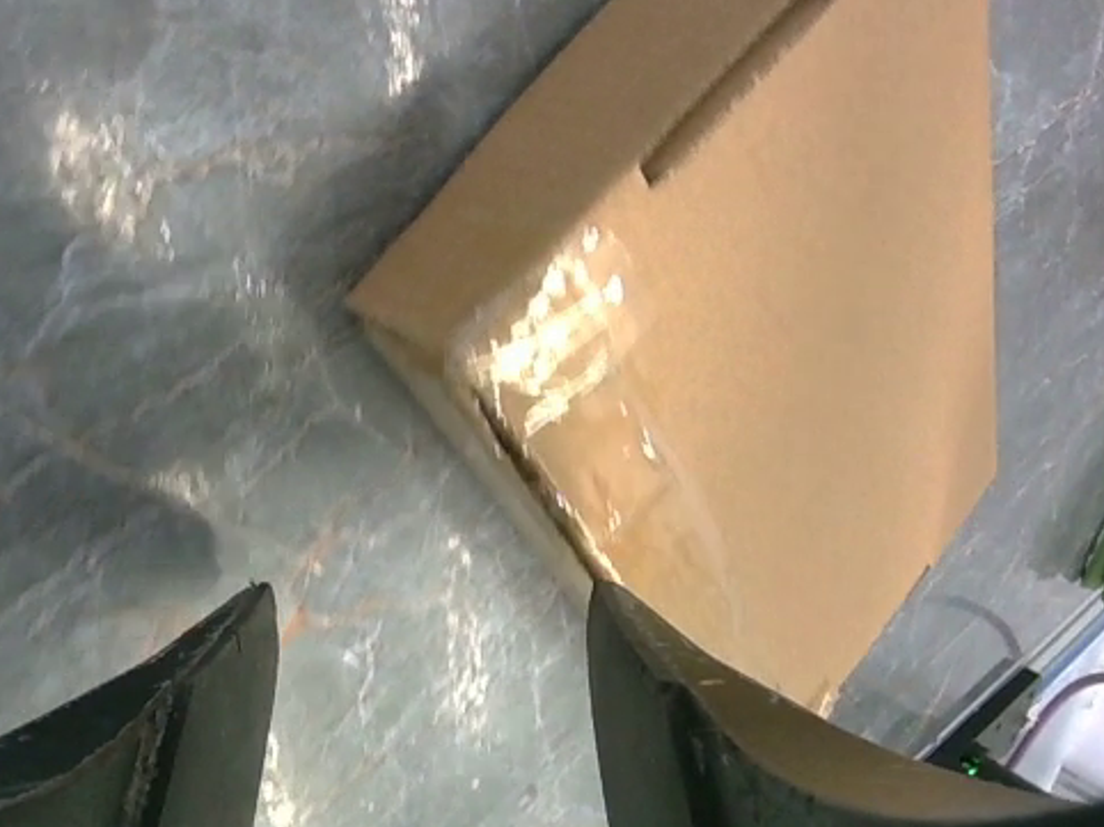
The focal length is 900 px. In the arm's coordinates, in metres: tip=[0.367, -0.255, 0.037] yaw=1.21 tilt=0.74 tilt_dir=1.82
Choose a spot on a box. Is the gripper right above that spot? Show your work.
Box: at (690, 305)
Going straight down, the gripper lands at: (342, 543)
Offset right in the image ≈ 0.046 m
Offset up in the image ≈ 0.045 m
Image right, in the arm's axes = (cos(yaw), sin(yaw)) = (cos(1.21), sin(1.21)) = (0.353, 0.936)
Image up, in the arm's axes = (-sin(yaw), cos(yaw)) = (-0.936, 0.353)
Move = offset right · image right + offset up · image up = 0.046 · (0.353, 0.936) + 0.045 · (-0.936, 0.353) = (-0.026, 0.059) m
Goal = tip + move = (0.367, -0.255) + (-0.026, 0.059) = (0.341, -0.196) m
Length of the move = √((-0.026)² + 0.059²) = 0.064 m
Lined up (within 0.02 m)? 0.064 ≥ 0.02, so no
